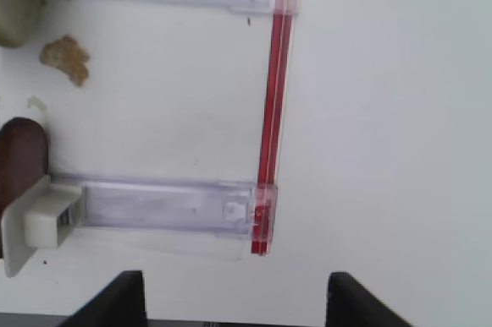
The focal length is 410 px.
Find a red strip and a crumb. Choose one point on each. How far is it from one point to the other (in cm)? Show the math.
Red strip: at (273, 127), depth ≈ 24.2 cm
Crumb: at (66, 59), depth ≈ 22.4 cm
Difference in the image plane ≈ 11.8 cm
Depth difference = 24.2 - 22.4 = 1.8 cm
Straight-line distance = sqrt(difference in the image plane^2 + depth difference^2) = sqrt(11.8^2 + 1.8^2) = 11.9 cm
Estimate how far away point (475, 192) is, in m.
0.261
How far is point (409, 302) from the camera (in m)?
0.289
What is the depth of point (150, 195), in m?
0.255
